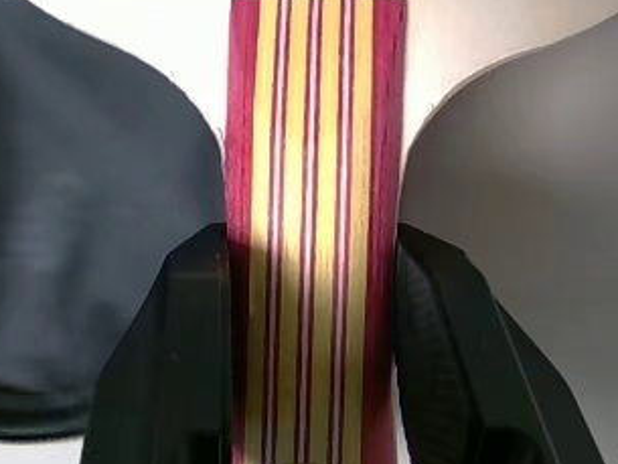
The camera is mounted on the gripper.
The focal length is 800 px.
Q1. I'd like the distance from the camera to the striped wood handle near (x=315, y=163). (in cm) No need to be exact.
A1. 12 cm

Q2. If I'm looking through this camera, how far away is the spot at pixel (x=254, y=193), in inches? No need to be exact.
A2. 5 in

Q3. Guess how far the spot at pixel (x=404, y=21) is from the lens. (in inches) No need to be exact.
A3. 5 in

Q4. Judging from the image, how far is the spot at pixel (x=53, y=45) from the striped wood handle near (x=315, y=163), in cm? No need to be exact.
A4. 9 cm

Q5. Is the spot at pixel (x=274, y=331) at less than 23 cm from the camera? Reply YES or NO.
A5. YES

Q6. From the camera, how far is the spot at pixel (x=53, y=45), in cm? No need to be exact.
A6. 18 cm

